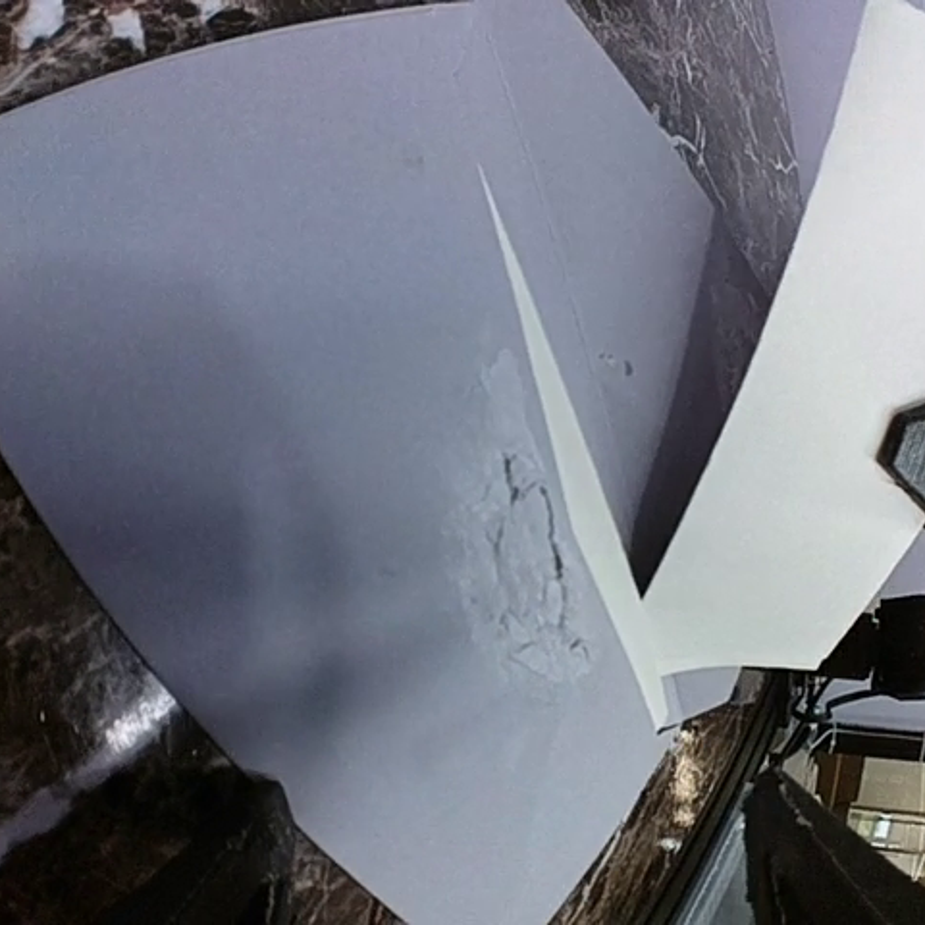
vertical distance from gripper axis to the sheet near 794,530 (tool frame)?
up by 0.3 cm
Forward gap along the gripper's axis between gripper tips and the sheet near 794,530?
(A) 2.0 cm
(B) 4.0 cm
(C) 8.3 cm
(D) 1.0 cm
C
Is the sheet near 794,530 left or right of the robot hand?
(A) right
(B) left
A
